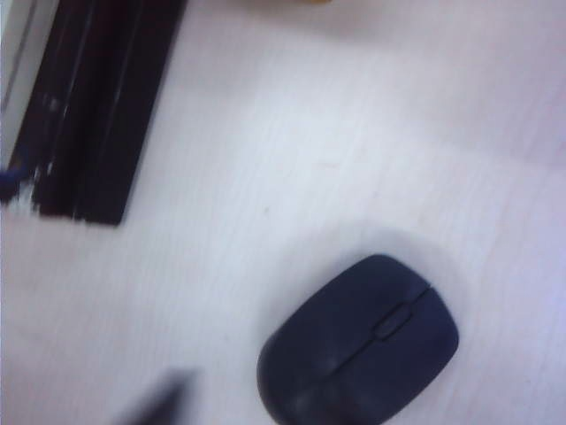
1. What's the left-right separation from the fingertips to the black mouse seen at [372, 338]? Tell me briefly.
For the black mouse seen at [372, 338]: 4.3 cm right.
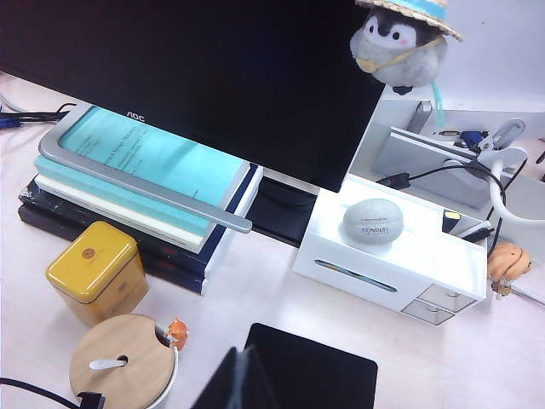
2. What's the left-right separation from the fingertips to the wooden lid seen at [131, 387]? Tell me briefly.
For the wooden lid seen at [131, 387]: 14.4 cm left.
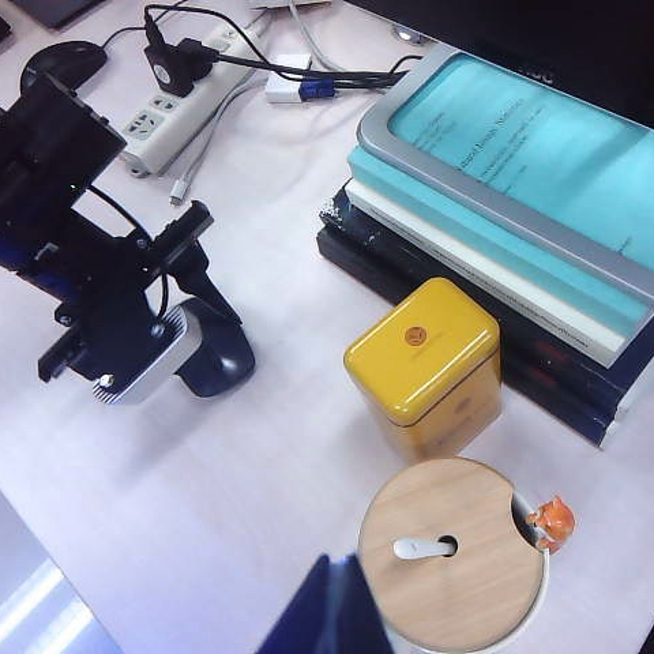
3. What's the left-right separation from the fingertips to the wooden lid seen at [458, 602]? Tell me briefly.
For the wooden lid seen at [458, 602]: 4.0 cm right.
